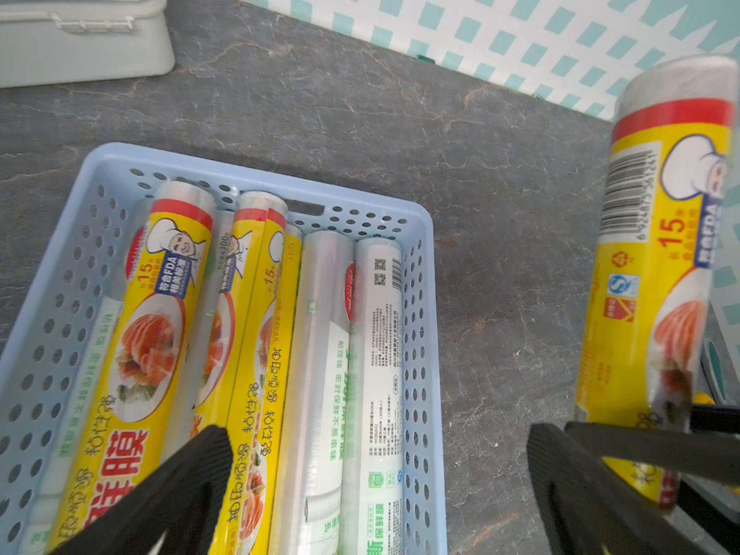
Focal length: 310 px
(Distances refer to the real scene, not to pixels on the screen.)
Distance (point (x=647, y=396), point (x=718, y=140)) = 10.1 cm
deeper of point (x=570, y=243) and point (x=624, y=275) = point (x=570, y=243)
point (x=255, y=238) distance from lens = 22.6 cm
